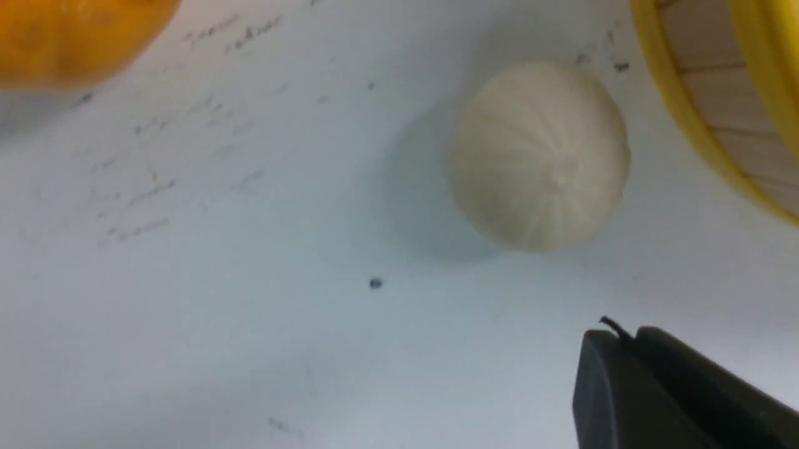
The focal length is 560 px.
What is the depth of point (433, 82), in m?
0.179
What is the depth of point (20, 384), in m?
0.202
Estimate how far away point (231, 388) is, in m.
0.202
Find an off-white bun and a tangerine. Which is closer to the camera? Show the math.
Off-white bun: at (539, 156), depth: about 14.7 cm
Tangerine: at (69, 37), depth: about 12.7 cm
Comparison: 12.7 < 14.7
Closer to the camera: tangerine
